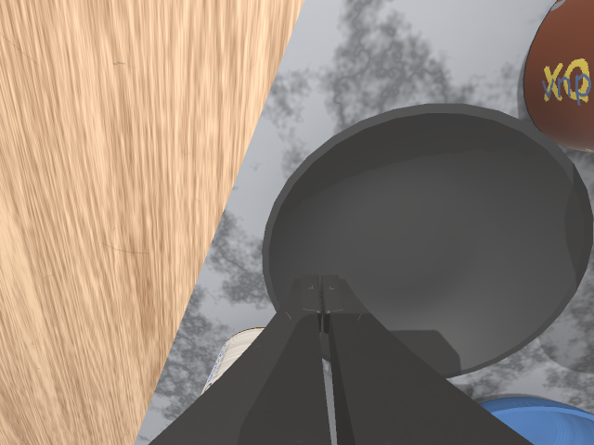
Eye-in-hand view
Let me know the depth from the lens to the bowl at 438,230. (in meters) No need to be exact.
Approximately 0.13 metres
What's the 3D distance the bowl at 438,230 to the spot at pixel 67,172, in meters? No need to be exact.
Approximately 0.19 metres
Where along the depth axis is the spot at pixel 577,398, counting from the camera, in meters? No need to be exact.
Approximately 0.16 metres
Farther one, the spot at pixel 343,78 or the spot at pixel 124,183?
The spot at pixel 124,183
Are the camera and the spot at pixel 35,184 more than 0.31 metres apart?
No
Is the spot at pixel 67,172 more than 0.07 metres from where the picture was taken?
Yes
